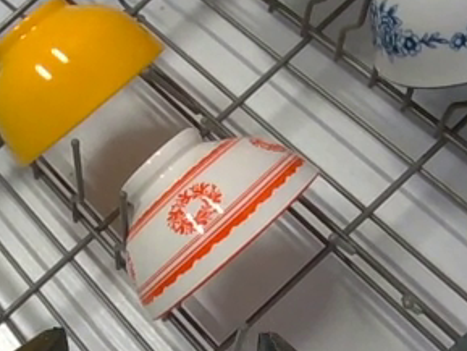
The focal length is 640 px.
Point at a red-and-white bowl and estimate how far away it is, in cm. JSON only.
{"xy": [206, 198], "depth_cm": 28.0}
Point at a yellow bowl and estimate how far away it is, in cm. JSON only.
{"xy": [68, 55], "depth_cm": 32.8}
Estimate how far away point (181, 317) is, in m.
0.396
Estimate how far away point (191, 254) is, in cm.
27.9
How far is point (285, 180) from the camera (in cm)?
28.4
